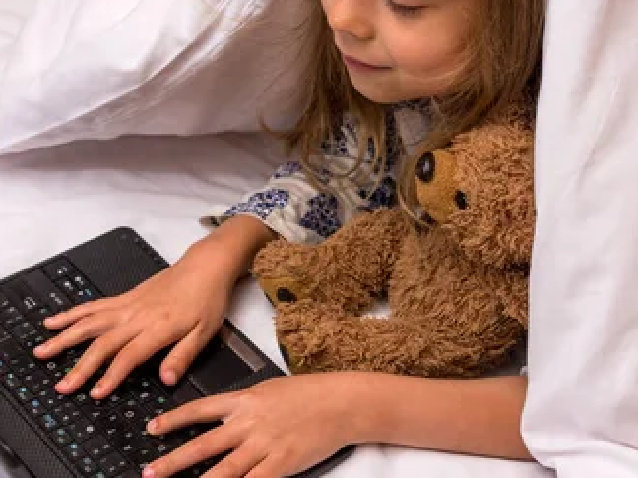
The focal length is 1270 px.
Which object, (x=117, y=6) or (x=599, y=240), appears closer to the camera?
(x=599, y=240)

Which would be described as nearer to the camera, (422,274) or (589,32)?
(589,32)

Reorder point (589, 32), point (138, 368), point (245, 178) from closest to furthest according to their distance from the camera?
point (589, 32) < point (138, 368) < point (245, 178)

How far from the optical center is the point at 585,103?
0.83 m

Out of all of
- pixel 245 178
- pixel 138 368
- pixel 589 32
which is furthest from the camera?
pixel 245 178

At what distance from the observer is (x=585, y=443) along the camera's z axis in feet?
2.90

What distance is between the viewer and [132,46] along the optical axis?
1059mm

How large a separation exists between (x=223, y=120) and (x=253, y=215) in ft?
0.42

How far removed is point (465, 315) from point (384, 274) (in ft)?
0.36

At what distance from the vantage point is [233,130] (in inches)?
47.6

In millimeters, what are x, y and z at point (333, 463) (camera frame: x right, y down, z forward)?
(11, 163, 928)

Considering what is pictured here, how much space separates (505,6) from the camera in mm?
880

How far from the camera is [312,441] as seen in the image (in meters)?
0.91

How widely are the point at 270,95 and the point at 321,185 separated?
0.34 feet

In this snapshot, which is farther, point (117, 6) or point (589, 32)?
point (117, 6)

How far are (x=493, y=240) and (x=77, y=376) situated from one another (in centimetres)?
33

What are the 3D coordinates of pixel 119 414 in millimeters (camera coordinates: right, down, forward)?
(-149, 130, 946)

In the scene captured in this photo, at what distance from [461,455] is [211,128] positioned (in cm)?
41

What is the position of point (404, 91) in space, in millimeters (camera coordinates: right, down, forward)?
(63, -109, 934)

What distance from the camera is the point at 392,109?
3.46ft

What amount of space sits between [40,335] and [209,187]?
249 millimetres

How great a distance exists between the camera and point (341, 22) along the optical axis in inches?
35.1

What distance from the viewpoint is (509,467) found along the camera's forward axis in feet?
3.09
